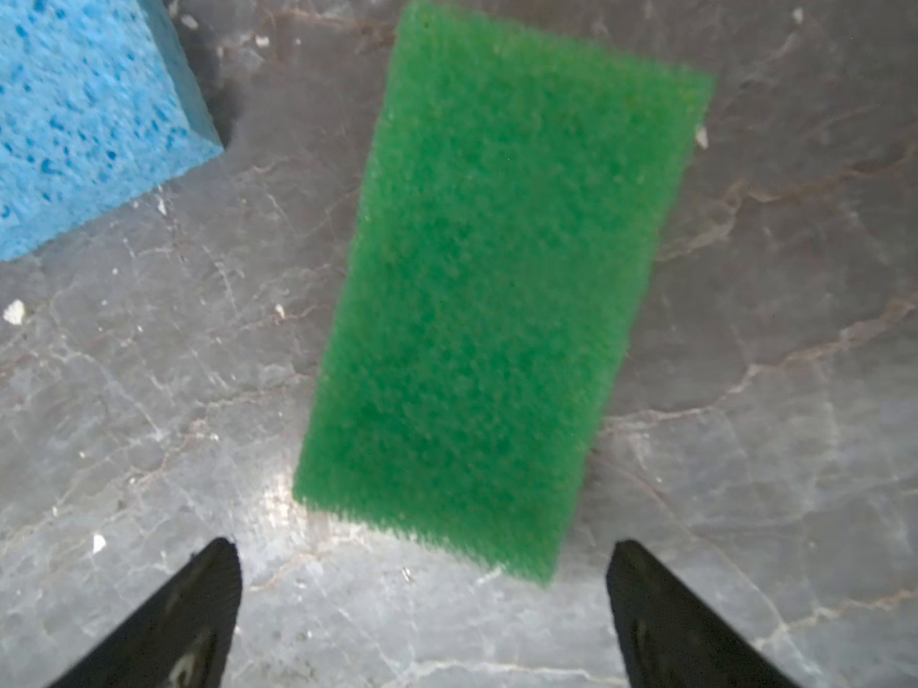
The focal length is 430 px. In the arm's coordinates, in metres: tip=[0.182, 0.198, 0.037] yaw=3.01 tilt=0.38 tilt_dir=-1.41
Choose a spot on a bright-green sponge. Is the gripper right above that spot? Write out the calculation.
Bright-green sponge: at (502, 284)
Where the gripper would land: (426, 527)
Error right in the picture ≈ 0.018 m
Error up in the picture ≈ 0.057 m
Picture right, in the arm's axes = (cos(yaw), sin(yaw)) = (cos(3.01), sin(3.01)) = (-0.991, 0.131)
Picture up, in the arm's axes = (-sin(yaw), cos(yaw)) = (-0.131, -0.991)
Move = error right · picture right + error up · picture up = 0.018 · (-0.991, 0.131) + 0.057 · (-0.131, -0.991) = (-0.025, -0.054) m
New position = tip + move = (0.182, 0.198) + (-0.025, -0.054) = (0.157, 0.144) m
Distance to move = √((-0.025)² + (-0.054)²) = 0.060 m
Lined up (within 0.02 m)? 0.060 ≥ 0.02, so no
